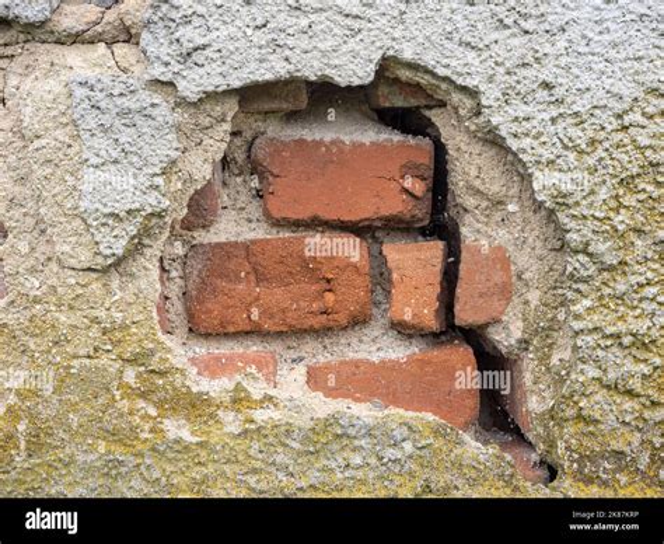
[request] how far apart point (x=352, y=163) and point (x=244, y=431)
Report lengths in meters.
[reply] 0.33
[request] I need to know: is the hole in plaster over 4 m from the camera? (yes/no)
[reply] no
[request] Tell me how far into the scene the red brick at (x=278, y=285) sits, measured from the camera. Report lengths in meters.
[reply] 1.65
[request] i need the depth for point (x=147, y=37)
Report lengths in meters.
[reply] 1.55
